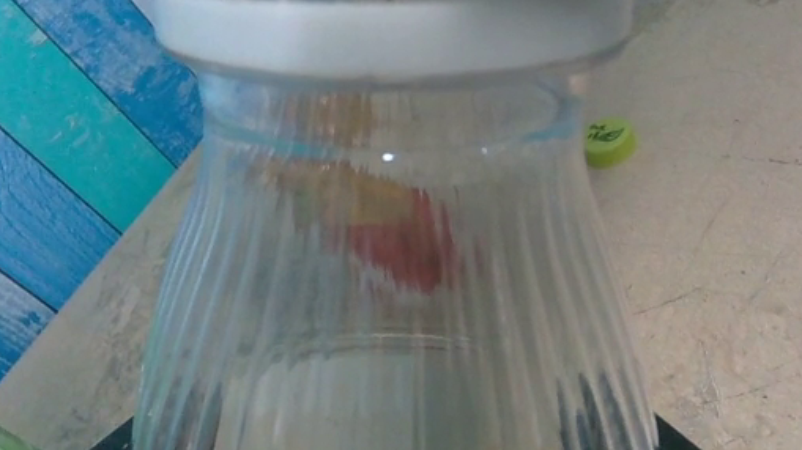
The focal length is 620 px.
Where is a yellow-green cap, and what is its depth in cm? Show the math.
Pixel: (608, 142)
Edges: (586, 143), (635, 143)
Span in pixels = 635 - 586 = 49 px
Actual span ~ 2.6 cm
Depth = focal length * actual span / span in pixels = 620 * 2.6 / 49 = 32.9 cm
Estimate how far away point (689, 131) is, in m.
0.327
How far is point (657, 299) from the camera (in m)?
0.266
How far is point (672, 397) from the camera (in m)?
0.235
